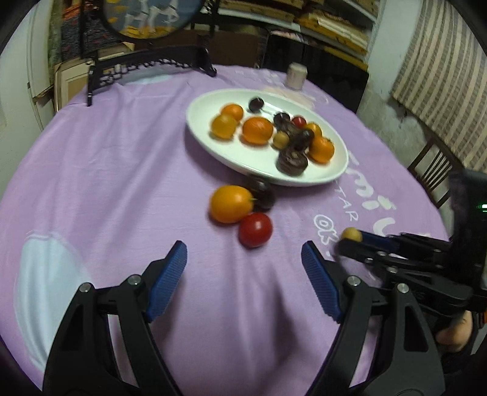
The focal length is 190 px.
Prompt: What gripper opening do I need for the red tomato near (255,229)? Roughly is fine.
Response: Probably around 1 inch.

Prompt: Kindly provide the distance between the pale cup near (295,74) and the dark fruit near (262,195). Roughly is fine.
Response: I'd say 21 inches.

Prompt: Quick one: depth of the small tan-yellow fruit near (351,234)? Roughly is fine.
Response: Roughly 6 inches from the viewpoint.

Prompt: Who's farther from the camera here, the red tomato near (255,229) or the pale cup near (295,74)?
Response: The more distant is the pale cup.

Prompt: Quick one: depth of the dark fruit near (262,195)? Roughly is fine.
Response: Looks like 7 inches.

